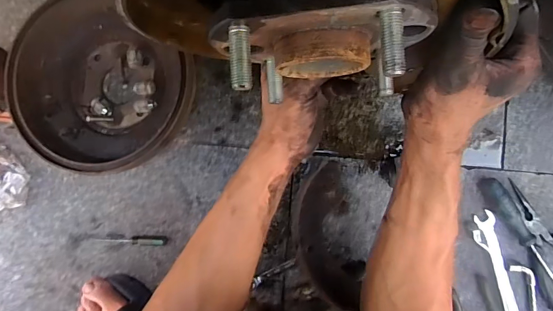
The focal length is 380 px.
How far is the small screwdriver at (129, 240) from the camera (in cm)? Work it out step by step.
Opposite edges: (90, 237), (168, 241)
Actual span across the view: about 12.1 cm
Span in the image = sqrt((168 - 90)^2 + (241 - 237)^2) = 78 px
Depth = focal length * actual span / span in the image = 380 * 12.1 / 78 = 58.9 cm
